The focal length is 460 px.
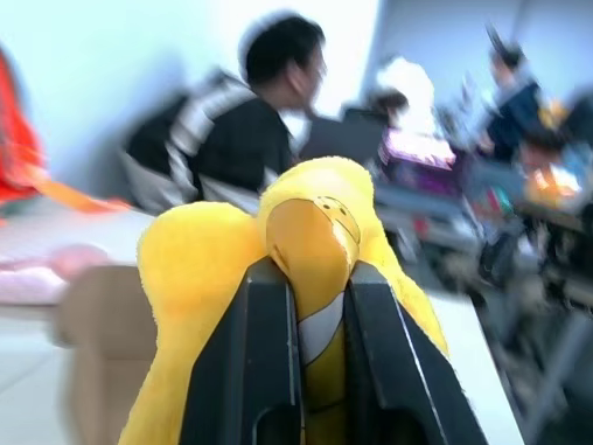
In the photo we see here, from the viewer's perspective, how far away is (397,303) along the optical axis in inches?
2.80

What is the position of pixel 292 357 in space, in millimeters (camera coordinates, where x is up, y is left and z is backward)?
(-18, 1, -61)

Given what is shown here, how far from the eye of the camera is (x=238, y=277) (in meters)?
0.092

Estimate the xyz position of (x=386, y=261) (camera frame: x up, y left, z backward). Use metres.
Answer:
(-0.008, -0.019, -0.097)

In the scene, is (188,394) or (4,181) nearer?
(188,394)

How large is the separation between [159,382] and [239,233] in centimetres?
3.5

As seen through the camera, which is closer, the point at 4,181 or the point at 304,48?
the point at 4,181

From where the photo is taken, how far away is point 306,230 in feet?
0.253

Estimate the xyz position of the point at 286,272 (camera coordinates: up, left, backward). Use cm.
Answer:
(-0.9, 0.2, -7.8)

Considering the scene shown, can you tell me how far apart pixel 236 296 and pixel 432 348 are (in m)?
0.030

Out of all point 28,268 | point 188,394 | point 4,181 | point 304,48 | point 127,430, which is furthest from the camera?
point 304,48

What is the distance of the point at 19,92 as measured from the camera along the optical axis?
701mm

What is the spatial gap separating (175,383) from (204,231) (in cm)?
3.5

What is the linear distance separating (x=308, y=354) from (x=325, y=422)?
1.1 cm

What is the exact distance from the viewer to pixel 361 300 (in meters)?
0.071

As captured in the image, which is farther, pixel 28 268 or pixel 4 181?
pixel 4 181

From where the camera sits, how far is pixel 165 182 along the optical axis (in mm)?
1007

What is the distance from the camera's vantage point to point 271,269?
0.080m

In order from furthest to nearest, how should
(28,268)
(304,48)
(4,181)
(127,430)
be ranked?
(304,48), (4,181), (28,268), (127,430)

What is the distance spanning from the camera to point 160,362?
91 millimetres

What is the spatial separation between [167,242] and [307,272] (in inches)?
1.67

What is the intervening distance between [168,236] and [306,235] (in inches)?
1.66

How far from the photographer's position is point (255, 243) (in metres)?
0.097
